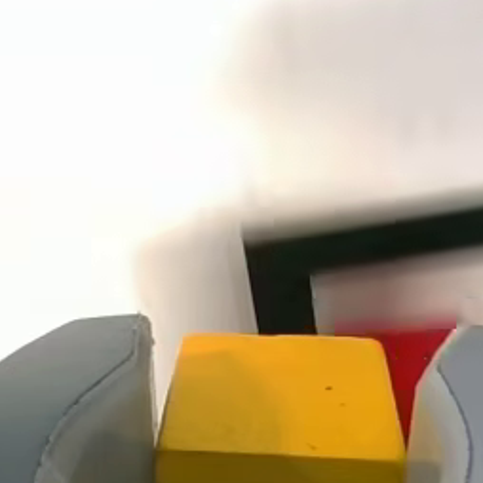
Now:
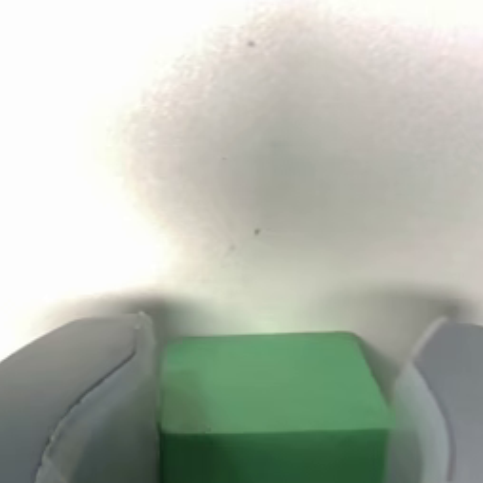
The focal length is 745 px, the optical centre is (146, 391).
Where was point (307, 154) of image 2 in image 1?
out of view
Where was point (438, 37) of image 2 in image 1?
out of view
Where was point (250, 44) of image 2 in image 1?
out of view
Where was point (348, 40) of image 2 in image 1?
out of view
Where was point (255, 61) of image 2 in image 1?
out of view
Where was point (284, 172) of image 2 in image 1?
out of view
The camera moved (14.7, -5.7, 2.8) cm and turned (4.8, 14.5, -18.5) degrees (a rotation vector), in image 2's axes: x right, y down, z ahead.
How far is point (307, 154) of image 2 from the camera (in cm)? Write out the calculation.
Same point in image 1: out of view, so can't triangulate
Depth ≈ 14.1 cm
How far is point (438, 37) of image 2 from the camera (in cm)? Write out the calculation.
Same point in image 1: out of view, so can't triangulate
Depth ≈ 13.0 cm
